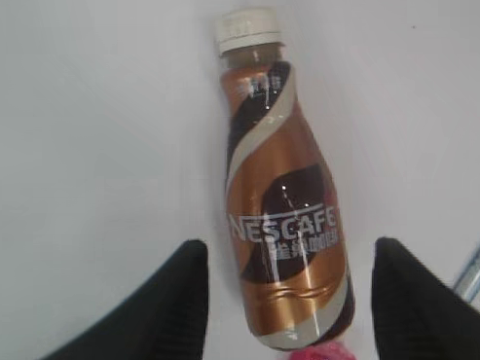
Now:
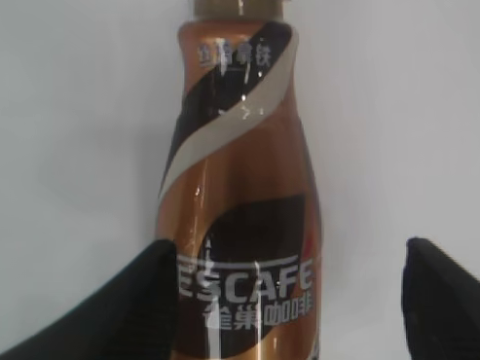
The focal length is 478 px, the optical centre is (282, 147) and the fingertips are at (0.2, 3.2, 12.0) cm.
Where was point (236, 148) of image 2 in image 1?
[270, 142]
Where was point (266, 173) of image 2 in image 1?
[291, 155]
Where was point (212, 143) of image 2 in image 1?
[255, 142]
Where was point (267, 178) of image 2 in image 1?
[292, 158]
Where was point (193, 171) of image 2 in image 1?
[246, 162]
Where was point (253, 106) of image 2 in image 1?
[275, 114]
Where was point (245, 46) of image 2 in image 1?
[264, 78]
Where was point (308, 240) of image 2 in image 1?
[327, 193]
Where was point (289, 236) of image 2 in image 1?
[315, 192]
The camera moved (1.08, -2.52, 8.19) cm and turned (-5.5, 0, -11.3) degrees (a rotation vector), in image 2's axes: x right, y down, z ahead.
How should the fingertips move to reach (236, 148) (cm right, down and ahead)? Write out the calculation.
Same point in image 1: (270, 142)
Lens distortion: small
With the camera's turn undone = (270, 142) rotated by (5.5, 0, 11.3) degrees = (276, 94)
Shift in y = 94 - 148 = -54 px
Pixels from centre = 94 - 147 = -53 px
Depth = (focal length · move down - pixels from centre · move ahead) / shift = (478 · (-2.52) - (-53) · 8.19) / (-54) = (-1204.56 - (-434.07)) / (-54) = -770.49 / (-54) = 14.3 cm
Right of the camera = (x - centre x) · depth / focal length = (236 - 282) · 14.3 / 478 = -1.4 cm
Down from the camera = (y - centre y) · depth / focal length = (148 - 147) · 14.3 / 478 = 0.0 cm
From the fingertips = (right, down, depth) - fingertips = (-1.4, 0.0, 14.3) - (0.2, 3.2, 12.0) = (-1.6, -3.2, 2.3) cm
If I closed now, would that point be between the fingertips? no
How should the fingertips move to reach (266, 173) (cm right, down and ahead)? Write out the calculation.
Same point in image 1: (291, 155)
Lens distortion: small
With the camera's turn undone = (291, 155) rotated by (5.5, 0, 11.3) degrees = (294, 111)
Shift in y = 111 - 173 = -62 px
Pixels from centre = 111 - 147 = -36 px
Depth = (focal length · move down - pixels from centre · move ahead) / shift = (478 · (-2.52) - (-36) · 8.19) / (-62) = (-1204.56 - (-294.84)) / (-62) = -909.72 / (-62) = 14.7 cm
Right of the camera = (x - centre x) · depth / focal length = (266 - 282) · 14.7 / 478 = -0.5 cm
Down from the camera = (y - centre y) · depth / focal length = (173 - 147) · 14.7 / 478 = 0.8 cm
From the fingertips = (right, down, depth) - fingertips = (-0.5, 0.8, 14.7) - (0.2, 3.2, 12.0) = (-0.7, -2.4, 2.7) cm
If I closed now, would that point be between the fingertips? no
